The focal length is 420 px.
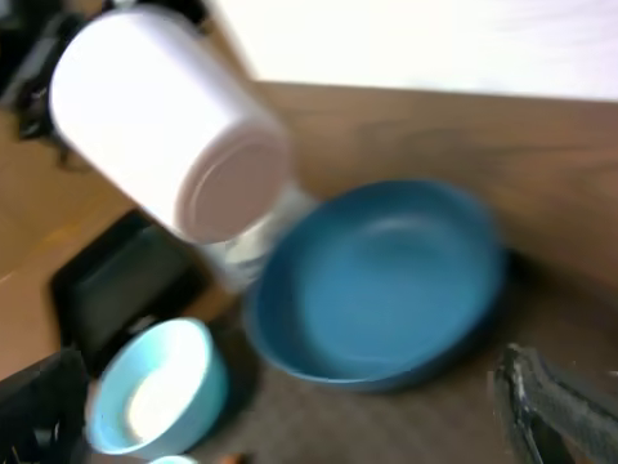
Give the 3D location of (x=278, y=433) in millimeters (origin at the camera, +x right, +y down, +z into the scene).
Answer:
(-23, 152, 313)

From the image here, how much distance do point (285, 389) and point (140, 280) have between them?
32.3cm

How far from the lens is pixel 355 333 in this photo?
346 mm

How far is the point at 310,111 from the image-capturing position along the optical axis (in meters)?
0.72

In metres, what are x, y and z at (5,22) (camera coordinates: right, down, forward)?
(-0.193, -0.133, 0.251)

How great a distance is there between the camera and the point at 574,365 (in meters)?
0.26

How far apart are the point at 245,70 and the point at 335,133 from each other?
49.4cm

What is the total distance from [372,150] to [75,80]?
418 mm

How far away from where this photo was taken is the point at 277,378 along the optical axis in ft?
1.15

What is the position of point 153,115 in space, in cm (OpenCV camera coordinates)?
(-5.8, -4.4, 15.3)

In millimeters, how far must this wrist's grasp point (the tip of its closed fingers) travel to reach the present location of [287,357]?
245

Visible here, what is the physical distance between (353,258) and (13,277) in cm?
78.5

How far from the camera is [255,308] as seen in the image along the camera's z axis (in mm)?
355

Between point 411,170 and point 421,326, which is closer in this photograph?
point 421,326

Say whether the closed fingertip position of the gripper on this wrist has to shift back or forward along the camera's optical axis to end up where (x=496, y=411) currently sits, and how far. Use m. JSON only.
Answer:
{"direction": "forward", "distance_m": 0.166}

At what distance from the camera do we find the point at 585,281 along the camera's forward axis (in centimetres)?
29.5

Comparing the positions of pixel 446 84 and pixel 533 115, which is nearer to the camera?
pixel 533 115

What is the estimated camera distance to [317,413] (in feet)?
1.02

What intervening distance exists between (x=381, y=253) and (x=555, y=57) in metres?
0.26

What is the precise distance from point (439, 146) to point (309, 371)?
29.8 cm

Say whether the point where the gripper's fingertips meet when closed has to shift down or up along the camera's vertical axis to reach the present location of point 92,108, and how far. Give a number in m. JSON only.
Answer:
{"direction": "up", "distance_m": 0.084}

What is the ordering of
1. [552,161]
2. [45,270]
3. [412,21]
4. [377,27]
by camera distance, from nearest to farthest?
[552,161], [412,21], [377,27], [45,270]

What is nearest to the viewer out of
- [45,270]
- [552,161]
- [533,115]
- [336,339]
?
[336,339]

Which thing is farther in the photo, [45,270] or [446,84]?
[45,270]

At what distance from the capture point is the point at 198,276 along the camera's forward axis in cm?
51.3

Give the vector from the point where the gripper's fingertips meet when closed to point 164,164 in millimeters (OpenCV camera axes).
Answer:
(-47, -59, 57)

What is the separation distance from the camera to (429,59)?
0.54m
